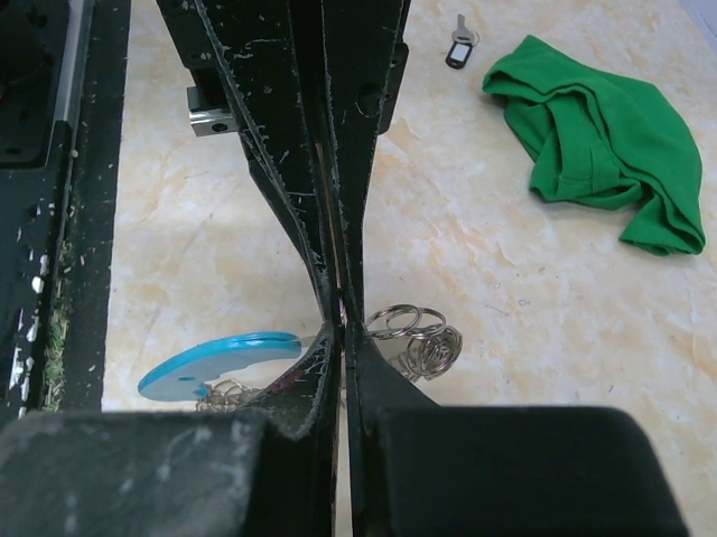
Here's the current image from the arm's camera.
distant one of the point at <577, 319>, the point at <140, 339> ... point at <577, 319>
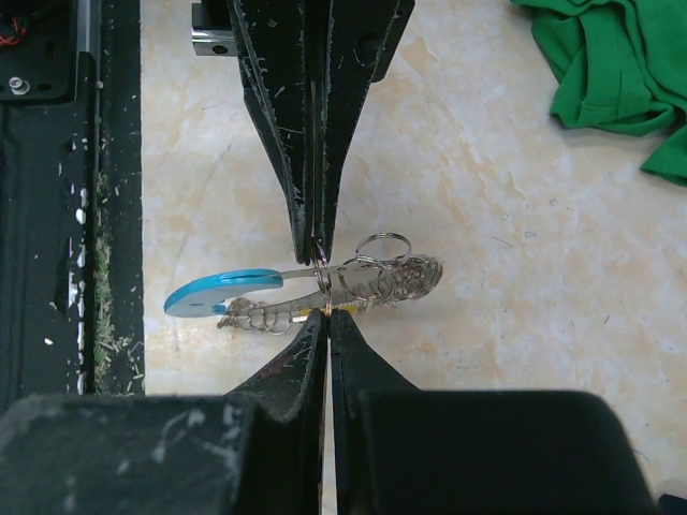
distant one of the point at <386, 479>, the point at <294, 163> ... point at <294, 163>
